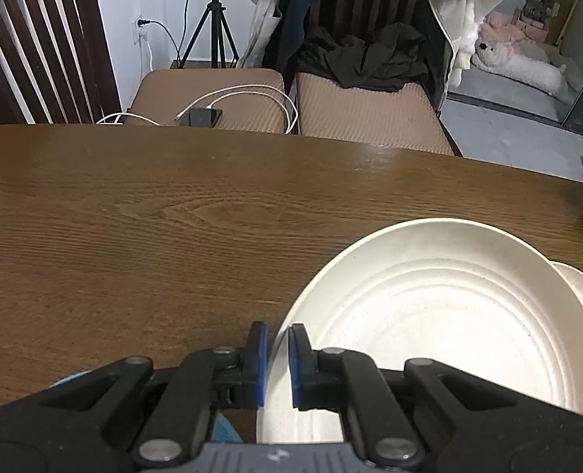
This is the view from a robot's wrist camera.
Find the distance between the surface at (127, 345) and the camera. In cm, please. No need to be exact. About 28 centimeters.
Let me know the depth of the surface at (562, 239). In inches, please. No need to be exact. That's 16 inches.
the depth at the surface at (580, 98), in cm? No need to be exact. Its depth is about 185 centimeters.
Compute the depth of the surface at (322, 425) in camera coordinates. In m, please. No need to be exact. I'd say 0.16 meters.
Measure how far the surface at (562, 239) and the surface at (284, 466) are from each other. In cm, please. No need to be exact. 47 centimeters or so.
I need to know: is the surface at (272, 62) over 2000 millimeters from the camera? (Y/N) N
